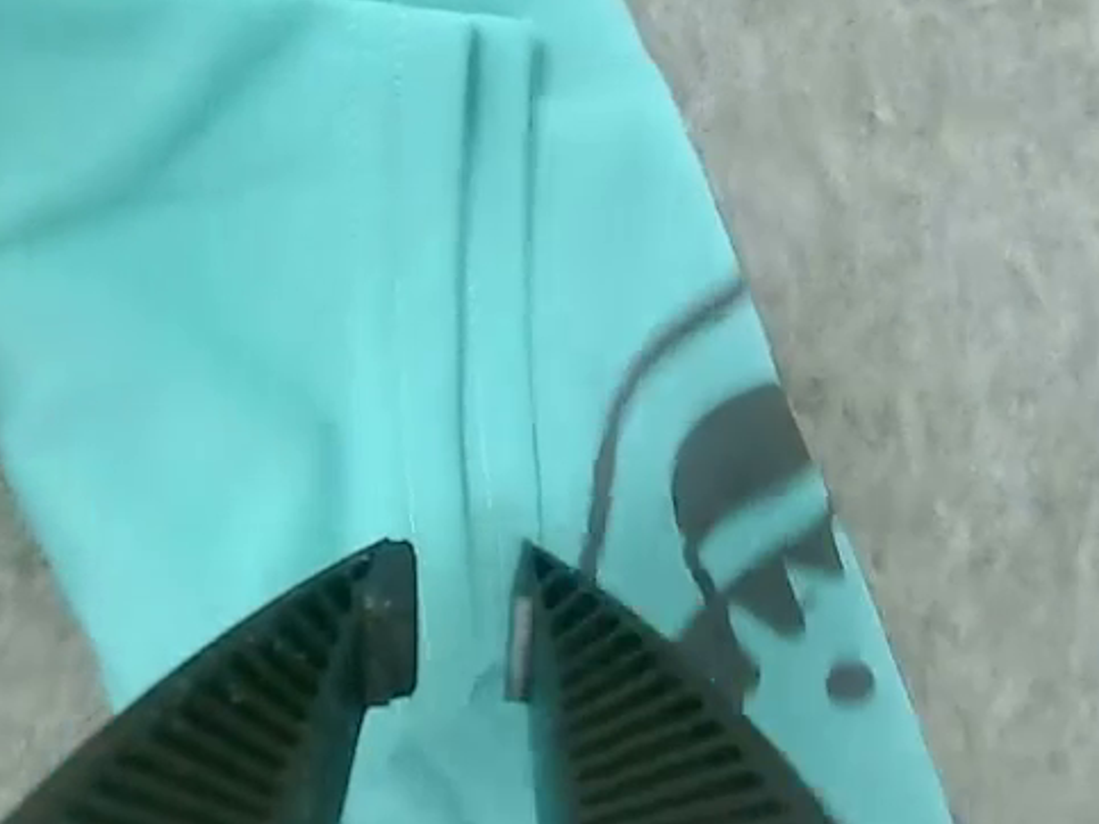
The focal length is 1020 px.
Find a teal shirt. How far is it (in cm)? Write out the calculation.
Pixel: (301, 183)
Opposite edges: (52, 566), (735, 271)
Span in pixels = √((735 − 52)² + (566 − 271)²) = 744 px
Physical span ≈ 11.8 cm
Depth = focal length × physical span ÷ span in pixels = 1020 × 11.8 ÷ 744 = 16.2 cm
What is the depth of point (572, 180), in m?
0.169
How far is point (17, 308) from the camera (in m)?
0.148
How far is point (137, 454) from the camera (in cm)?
15.4
